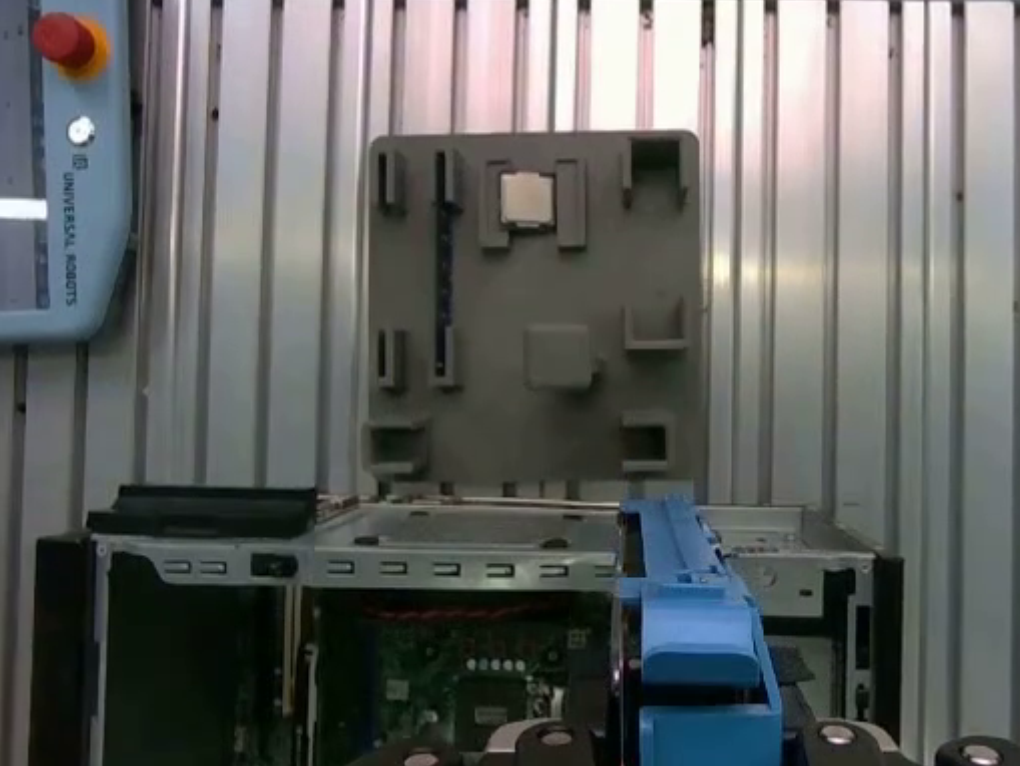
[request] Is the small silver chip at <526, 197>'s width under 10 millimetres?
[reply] No.
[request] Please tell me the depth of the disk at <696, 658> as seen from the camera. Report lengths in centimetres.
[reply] 12.2 centimetres.
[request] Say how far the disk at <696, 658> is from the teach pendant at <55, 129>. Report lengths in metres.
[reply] 0.536 metres.
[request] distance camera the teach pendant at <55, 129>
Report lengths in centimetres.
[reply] 47.3 centimetres.
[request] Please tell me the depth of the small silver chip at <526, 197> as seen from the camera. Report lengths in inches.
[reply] 19.2 inches.
